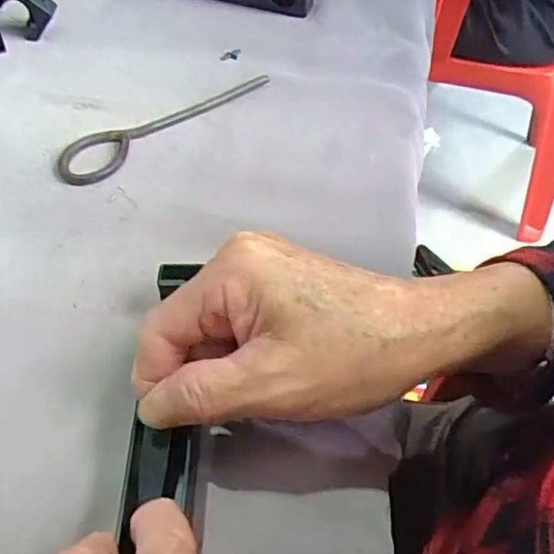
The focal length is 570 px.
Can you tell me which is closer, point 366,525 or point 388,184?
point 366,525

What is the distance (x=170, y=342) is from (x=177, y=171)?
18.1 cm

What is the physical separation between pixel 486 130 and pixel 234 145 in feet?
3.676

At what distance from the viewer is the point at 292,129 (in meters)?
0.413

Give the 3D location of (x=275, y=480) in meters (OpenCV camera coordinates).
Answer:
(0.000, 0.085, 0.241)

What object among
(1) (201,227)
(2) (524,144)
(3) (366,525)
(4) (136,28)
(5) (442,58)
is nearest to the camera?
(3) (366,525)

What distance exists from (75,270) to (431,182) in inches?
44.53

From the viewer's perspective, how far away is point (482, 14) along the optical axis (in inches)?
33.07

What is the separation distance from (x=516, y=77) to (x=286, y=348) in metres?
0.901

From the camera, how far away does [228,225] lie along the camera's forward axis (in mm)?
345

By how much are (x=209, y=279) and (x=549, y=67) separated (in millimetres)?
910

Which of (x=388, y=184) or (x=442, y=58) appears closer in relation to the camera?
(x=388, y=184)

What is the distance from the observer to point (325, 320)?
199mm

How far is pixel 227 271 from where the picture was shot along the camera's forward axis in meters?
0.208

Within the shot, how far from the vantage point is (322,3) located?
534 millimetres

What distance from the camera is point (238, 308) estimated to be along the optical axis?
0.205 meters

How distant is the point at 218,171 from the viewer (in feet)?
1.248

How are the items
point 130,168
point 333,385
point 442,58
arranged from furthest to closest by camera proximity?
1. point 442,58
2. point 130,168
3. point 333,385

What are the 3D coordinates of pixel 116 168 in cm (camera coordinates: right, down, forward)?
(-10.4, -7.0, 37.4)

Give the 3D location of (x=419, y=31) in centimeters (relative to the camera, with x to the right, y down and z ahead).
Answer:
(13.6, -23.5, 54.8)

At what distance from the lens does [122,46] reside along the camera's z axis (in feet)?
1.587

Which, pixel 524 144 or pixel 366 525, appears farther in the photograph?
pixel 524 144

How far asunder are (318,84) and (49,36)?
0.232m
